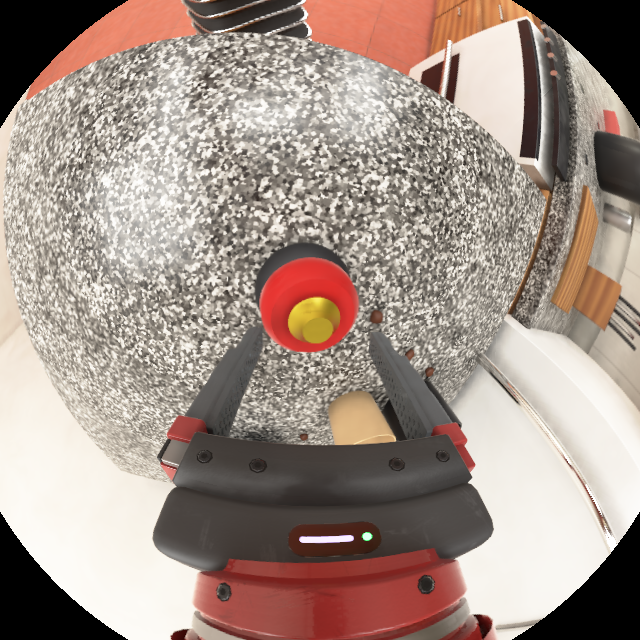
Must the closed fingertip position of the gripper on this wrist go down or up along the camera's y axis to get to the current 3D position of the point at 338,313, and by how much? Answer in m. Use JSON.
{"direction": "up", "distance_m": 0.020}

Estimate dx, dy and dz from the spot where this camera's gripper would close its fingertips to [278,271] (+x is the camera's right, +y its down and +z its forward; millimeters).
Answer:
(-32, -55, 15)

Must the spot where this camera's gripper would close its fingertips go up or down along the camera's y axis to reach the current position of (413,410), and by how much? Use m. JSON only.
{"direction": "down", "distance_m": 0.025}

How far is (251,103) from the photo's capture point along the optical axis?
0.129 m

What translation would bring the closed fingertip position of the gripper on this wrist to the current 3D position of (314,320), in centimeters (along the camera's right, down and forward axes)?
(-0.2, -1.4, 0.1)

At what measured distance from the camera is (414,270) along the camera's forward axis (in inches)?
10.08

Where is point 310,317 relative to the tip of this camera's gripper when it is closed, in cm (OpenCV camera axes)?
(-0.5, -1.7, 0.1)

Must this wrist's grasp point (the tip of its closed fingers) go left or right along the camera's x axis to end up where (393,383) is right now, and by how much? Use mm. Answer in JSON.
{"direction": "right", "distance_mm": 42}

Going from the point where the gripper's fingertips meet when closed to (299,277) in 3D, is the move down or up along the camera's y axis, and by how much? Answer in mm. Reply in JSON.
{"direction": "up", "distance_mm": 48}

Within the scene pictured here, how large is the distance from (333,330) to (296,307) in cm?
3.8

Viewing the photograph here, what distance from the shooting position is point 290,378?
0.305 metres

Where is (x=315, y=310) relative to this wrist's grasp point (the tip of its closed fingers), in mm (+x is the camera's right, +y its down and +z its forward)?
(-1, -22, 5)

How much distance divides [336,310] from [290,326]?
40 millimetres

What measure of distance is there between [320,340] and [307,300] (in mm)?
34

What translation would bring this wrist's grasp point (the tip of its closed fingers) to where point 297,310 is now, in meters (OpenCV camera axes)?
(-0.015, -0.022, 0.007)

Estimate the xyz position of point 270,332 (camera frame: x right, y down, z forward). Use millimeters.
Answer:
(-43, 11, 192)

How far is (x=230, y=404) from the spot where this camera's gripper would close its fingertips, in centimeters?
8.9

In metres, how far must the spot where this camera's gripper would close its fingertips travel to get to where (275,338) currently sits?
0.046

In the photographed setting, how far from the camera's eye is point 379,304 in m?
0.271

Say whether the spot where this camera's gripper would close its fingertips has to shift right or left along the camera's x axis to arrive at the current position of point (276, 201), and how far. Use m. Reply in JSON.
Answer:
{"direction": "left", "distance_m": 0.038}
